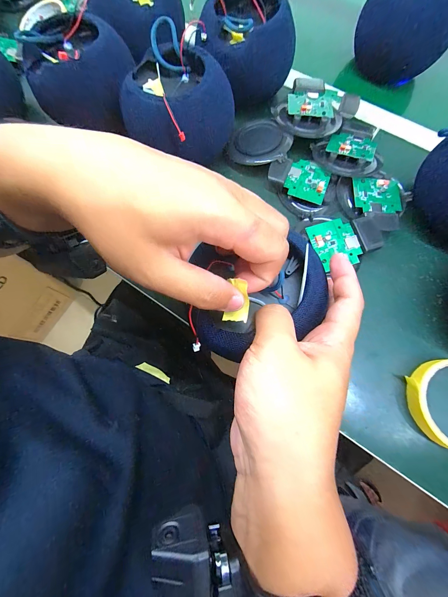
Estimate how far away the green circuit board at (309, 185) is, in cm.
32.1
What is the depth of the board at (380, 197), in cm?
30.7
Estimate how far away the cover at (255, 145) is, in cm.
33.3
